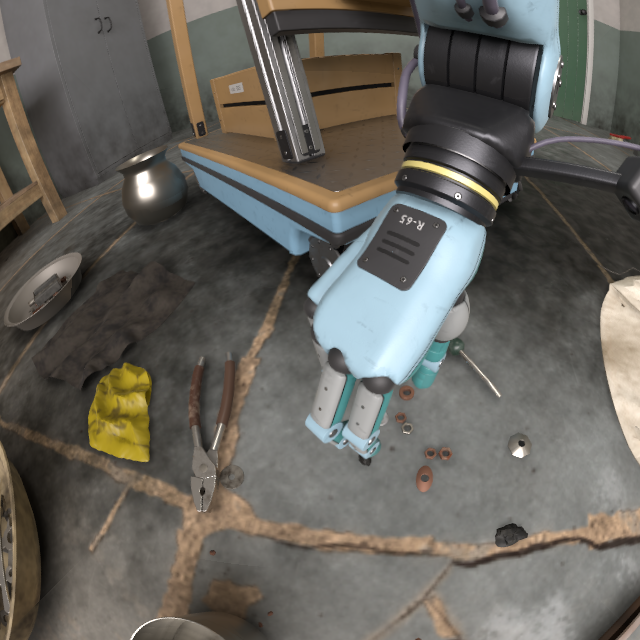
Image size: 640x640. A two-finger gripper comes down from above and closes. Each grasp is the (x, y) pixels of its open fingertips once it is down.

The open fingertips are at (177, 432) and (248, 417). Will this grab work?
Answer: Yes

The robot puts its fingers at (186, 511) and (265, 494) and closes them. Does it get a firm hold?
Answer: No

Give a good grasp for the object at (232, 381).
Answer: [[182, 428], [239, 425]]

